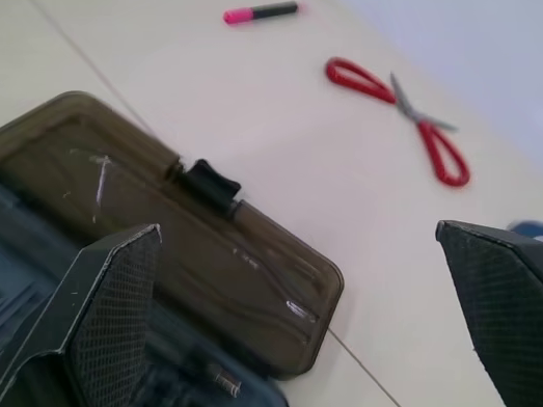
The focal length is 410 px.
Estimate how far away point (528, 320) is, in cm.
6.9
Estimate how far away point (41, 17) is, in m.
0.308
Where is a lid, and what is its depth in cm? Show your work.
Position in the image: (243, 277)
Opposite edges: (25, 114), (324, 334)
Span in pixels = sqrt((324 - 25)**2 + (334 - 114)**2) = 371 px
True span ~ 20.9 cm
Distance from the camera = focal length * true span / span in pixels = 410 * 20.9 / 371 = 23.1 cm
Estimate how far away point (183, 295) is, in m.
0.206
